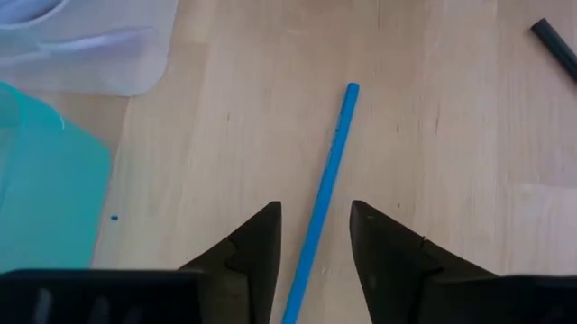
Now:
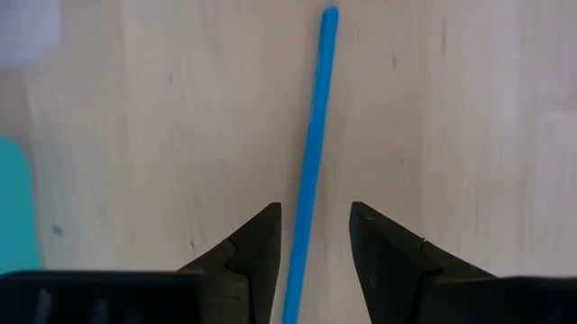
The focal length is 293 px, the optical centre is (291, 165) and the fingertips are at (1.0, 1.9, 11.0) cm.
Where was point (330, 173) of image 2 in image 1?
[338, 216]
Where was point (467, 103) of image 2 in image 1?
[453, 169]
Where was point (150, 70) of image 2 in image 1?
[216, 110]
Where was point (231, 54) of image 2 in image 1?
[276, 107]
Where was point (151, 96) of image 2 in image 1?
[213, 128]
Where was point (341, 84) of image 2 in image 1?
[355, 145]
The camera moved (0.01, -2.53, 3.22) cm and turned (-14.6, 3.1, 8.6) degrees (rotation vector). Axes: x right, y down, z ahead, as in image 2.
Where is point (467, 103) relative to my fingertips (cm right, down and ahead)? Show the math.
In image 1: (453, 169)
Lens distortion: small
Without the rotation = (453, 169) rotated by (14.6, -3.1, -8.6) degrees = (432, 70)
Parallax in x = 432 - 467 = -35 px
Pixels from centre = 432 - 291 = 141 px
Depth = (focal length * move right - pixels from centre * move ahead) / parallax = (293 * 0.01 - 141 * 3.22) / (-35) = (2.93 - 454.02) / (-35) = -451.09 / (-35) = 12.9 cm
Right of the camera: about 7.9 cm
Down from the camera: about -2.7 cm
From the fingertips = (right, down, depth) - fingertips = (7.9, -2.7, 12.9) - (1.0, 1.9, 11.0) = (6.9, -4.6, 1.9) cm
If I closed now, would that point be between the fingertips? no
